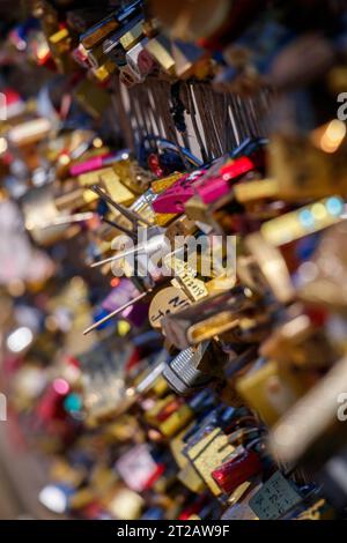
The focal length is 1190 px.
In camera coordinates, the small lock tag at <211, 456> has a depth of 81 centimeters.
